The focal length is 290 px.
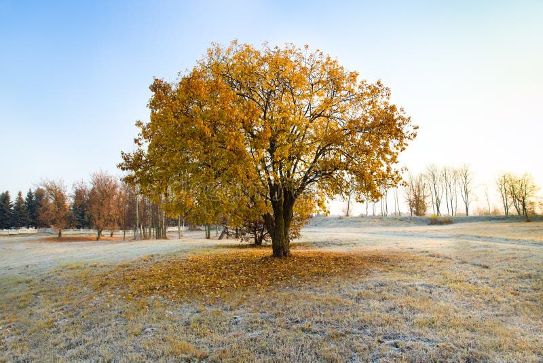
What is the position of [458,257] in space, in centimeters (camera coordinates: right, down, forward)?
(899, 364, 1387)

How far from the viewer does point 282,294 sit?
857 cm

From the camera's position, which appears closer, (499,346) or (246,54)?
(499,346)

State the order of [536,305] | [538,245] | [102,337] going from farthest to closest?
[538,245] → [536,305] → [102,337]

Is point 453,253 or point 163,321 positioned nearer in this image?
point 163,321

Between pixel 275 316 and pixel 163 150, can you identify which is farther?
pixel 163 150

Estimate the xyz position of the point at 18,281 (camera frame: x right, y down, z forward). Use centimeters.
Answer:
(-1064, 421, 1213)

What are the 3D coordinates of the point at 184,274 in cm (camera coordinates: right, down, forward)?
(-359, 384, 1187)

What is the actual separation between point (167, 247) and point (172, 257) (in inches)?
247

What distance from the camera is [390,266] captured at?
12.3m

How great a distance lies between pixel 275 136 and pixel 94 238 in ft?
139

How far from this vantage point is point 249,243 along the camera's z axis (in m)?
26.9

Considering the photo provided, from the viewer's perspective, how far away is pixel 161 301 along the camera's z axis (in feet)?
27.7

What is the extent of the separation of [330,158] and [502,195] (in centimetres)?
6358

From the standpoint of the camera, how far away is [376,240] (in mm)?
25125

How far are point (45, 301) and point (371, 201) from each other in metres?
12.5

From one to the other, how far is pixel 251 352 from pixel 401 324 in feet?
10.4

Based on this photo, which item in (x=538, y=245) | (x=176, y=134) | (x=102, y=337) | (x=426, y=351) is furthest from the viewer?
(x=538, y=245)

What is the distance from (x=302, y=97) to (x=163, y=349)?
1116 cm

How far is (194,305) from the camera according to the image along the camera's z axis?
7992 millimetres

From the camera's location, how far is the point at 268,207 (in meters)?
13.6

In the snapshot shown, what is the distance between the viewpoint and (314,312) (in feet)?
22.6

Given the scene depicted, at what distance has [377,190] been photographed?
1278 centimetres
